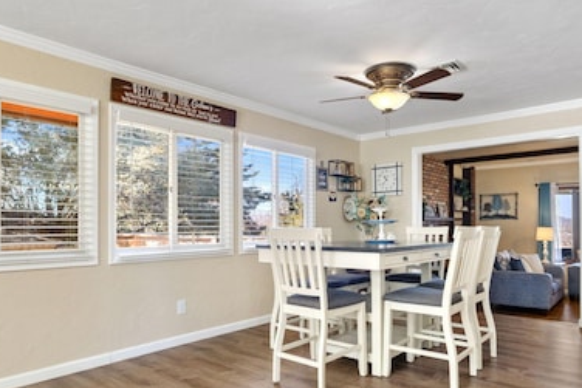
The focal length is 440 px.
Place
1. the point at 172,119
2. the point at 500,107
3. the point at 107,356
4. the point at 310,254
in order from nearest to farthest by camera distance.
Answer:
the point at 310,254 < the point at 107,356 < the point at 172,119 < the point at 500,107

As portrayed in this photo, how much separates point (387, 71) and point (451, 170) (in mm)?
5026

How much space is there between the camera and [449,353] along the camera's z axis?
268cm

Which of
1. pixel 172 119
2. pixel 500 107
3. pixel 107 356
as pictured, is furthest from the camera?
pixel 500 107

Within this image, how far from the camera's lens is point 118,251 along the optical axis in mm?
3509

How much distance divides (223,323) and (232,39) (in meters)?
2.59

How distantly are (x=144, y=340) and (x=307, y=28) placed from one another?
2.72 metres

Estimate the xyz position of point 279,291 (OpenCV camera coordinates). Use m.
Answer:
(-0.08, 0.69, 3.05)

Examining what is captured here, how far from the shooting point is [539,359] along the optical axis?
3331 mm

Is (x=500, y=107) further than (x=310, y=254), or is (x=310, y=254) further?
(x=500, y=107)

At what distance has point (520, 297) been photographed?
5316 mm

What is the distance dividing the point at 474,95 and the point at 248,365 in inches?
130

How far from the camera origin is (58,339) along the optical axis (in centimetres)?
309

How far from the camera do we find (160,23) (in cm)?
295

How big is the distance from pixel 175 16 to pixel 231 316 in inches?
108

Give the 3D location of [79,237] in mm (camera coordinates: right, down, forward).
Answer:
(-1573, 333, 3300)

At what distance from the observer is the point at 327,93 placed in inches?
172

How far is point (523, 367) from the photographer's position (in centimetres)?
315

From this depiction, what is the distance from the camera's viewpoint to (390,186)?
5.92 meters

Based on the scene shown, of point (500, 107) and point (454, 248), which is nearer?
point (454, 248)

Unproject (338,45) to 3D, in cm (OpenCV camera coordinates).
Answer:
(34, -105, 324)

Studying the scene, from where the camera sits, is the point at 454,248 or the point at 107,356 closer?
the point at 454,248

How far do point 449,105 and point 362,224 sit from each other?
1.61 m
